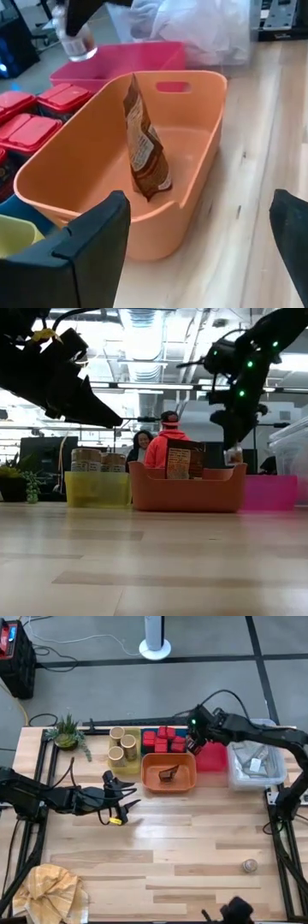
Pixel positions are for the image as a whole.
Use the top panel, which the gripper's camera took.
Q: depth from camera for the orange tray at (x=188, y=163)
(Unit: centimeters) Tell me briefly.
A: Around 33.8 centimeters.
